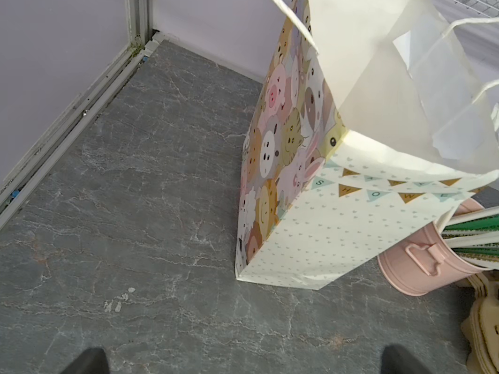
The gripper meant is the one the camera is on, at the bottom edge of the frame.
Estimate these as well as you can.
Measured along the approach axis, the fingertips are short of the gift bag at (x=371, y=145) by 4.4in.
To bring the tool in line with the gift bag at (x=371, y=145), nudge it right.
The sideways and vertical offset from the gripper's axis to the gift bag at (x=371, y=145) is 3.1in right and 1.0in up.
